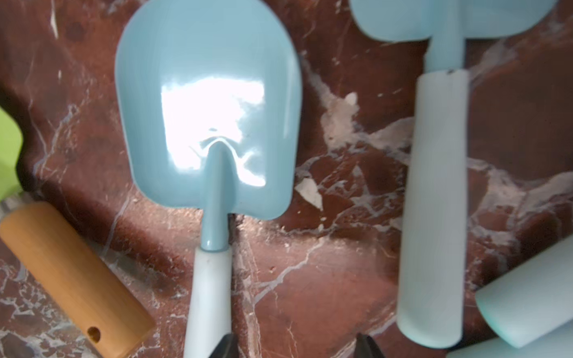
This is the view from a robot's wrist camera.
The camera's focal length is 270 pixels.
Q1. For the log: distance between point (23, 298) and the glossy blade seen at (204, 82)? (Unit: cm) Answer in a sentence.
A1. In the real scene, point (23, 298) and the glossy blade seen at (204, 82) are separated by 16.6 cm, point to point.

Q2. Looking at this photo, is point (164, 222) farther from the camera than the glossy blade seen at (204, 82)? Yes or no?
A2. Yes.

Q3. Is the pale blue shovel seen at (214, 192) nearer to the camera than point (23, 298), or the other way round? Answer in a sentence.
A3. Checking point (23, 298) against the pale blue shovel seen at (214, 192), the one with less depth is the pale blue shovel seen at (214, 192).

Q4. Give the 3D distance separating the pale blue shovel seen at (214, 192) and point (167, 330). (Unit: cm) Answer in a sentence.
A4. The segment joining the pale blue shovel seen at (214, 192) and point (167, 330) has a length of 9.2 cm.

